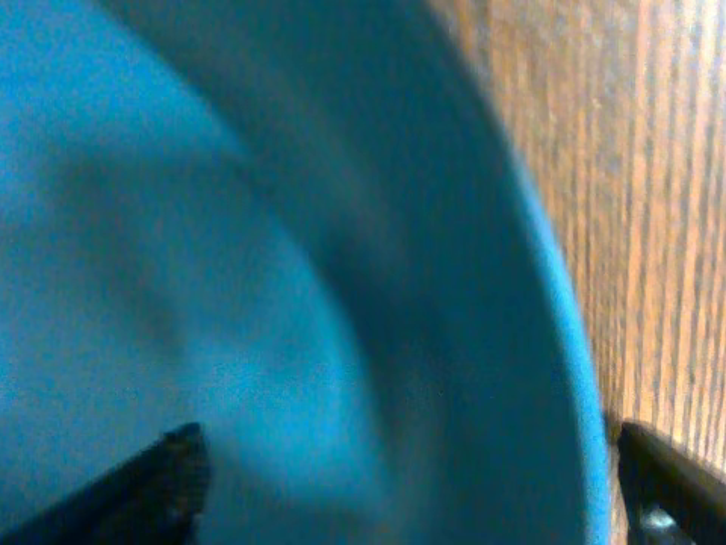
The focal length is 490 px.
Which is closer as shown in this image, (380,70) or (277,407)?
(380,70)

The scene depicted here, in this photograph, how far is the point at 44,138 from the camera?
0.312 feet

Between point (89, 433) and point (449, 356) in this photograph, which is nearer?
point (449, 356)

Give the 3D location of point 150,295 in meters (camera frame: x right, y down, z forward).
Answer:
(-0.043, 0.005, 0.103)

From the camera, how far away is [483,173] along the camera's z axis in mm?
81

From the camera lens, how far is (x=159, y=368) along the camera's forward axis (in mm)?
108

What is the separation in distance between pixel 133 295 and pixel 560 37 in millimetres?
93

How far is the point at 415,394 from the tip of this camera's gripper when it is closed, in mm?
11

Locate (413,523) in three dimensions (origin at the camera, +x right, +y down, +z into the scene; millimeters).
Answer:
(11, 56, 109)

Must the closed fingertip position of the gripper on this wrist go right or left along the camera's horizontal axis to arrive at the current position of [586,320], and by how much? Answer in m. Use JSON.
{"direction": "right", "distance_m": 0.035}

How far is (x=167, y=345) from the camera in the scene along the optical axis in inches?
4.18

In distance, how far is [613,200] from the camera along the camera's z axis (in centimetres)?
8.1

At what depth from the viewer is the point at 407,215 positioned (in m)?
0.086

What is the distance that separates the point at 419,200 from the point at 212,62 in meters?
0.042

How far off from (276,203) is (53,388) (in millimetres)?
69

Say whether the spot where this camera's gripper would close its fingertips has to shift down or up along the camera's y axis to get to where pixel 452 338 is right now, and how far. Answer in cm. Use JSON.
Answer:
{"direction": "up", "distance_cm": 2.2}

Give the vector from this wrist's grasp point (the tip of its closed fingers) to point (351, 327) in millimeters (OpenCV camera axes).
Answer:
(-9, -24, 2)

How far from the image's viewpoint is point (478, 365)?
0.303ft

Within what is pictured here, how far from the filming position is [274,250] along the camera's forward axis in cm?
9.4

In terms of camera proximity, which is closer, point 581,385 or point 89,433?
point 581,385

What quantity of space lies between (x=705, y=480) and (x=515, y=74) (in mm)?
69

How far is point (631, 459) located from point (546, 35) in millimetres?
69

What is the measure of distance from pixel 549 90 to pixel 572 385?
5.3cm

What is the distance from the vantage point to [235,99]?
86mm

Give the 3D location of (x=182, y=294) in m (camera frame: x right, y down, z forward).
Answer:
(-0.036, 0.004, 0.101)
